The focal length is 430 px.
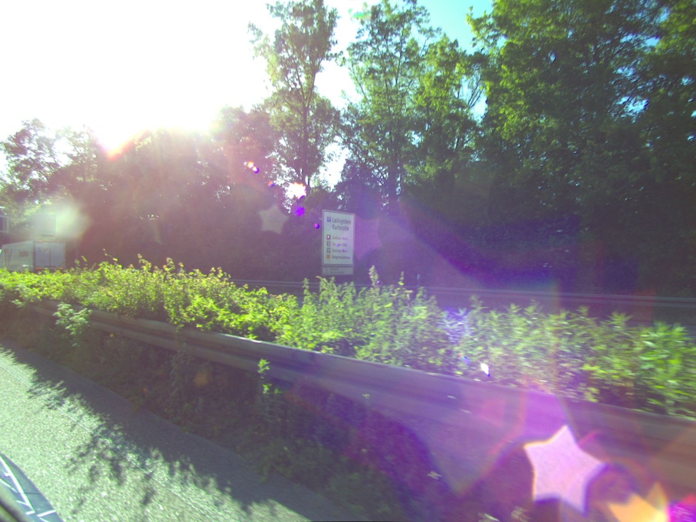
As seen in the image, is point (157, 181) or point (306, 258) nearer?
point (306, 258)

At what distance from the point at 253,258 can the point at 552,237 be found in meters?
20.6

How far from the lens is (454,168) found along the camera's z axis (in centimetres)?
2120

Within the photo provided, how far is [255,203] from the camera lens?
1277 inches

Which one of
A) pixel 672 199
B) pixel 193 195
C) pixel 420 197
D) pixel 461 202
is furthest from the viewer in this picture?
pixel 193 195

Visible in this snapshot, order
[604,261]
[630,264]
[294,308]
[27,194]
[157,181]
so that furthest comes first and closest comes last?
[27,194], [157,181], [604,261], [630,264], [294,308]

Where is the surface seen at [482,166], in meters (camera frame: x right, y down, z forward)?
(7.27, -4.96, 23.35)

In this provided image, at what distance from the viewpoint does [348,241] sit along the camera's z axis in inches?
984

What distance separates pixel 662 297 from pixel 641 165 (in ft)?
19.2

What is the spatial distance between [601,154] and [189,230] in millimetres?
33061

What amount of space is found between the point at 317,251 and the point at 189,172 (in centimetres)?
2201

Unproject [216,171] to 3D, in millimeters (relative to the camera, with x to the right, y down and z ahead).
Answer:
(-13595, -9090, 45297)

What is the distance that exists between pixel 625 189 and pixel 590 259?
3.84m

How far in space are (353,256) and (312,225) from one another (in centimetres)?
353

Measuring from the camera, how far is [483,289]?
17265mm

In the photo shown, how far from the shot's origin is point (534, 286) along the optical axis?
18.6 m

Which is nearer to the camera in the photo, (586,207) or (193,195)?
(586,207)

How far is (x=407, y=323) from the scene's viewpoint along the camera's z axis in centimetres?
1290

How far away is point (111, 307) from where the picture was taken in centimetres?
641

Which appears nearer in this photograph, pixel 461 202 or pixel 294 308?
pixel 294 308

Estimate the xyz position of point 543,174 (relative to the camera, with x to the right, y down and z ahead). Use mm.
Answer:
(9645, -4163, 21263)

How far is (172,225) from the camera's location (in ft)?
131

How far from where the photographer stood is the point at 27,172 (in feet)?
190
